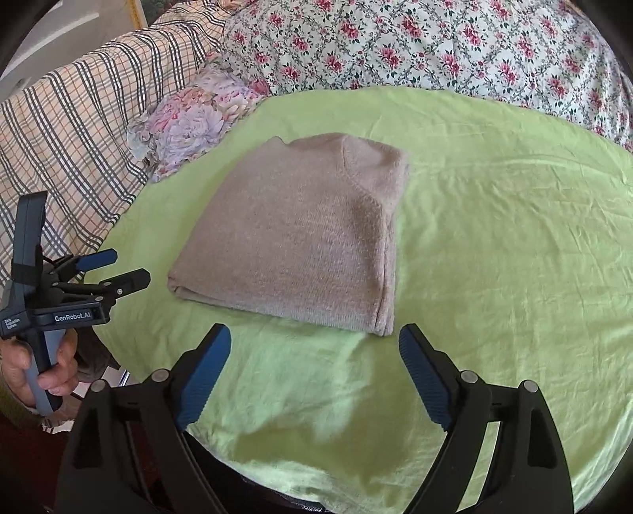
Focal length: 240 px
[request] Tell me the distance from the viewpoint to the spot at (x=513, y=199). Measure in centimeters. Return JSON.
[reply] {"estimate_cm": 22.8}
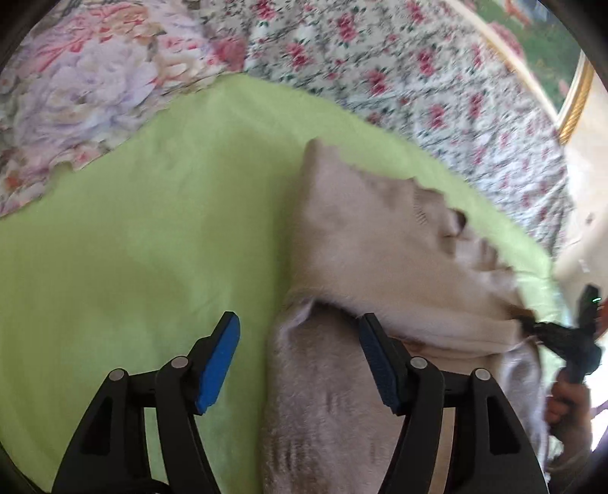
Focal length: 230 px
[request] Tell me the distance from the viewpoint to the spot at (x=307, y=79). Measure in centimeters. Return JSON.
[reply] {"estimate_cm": 34.3}
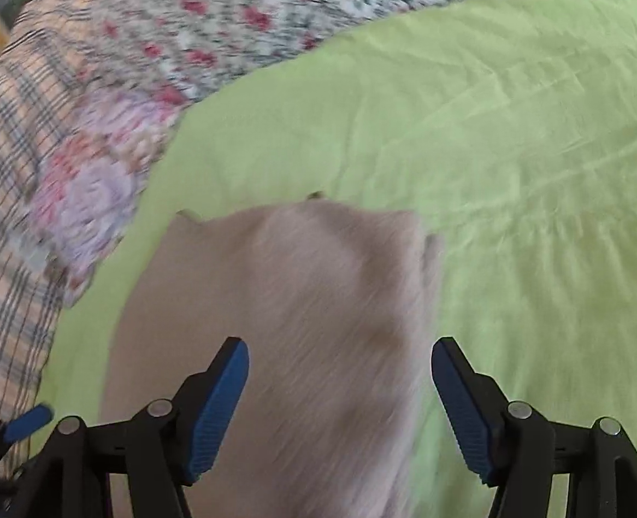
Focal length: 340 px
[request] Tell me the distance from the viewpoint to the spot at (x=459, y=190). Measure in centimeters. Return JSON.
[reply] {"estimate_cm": 21.4}
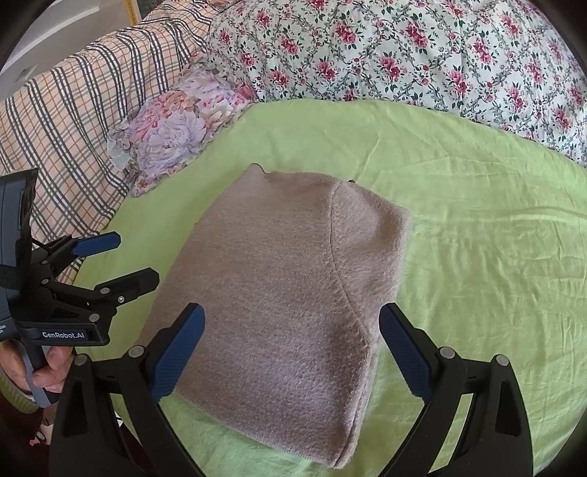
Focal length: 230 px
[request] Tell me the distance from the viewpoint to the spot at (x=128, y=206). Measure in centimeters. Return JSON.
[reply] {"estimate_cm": 43.6}
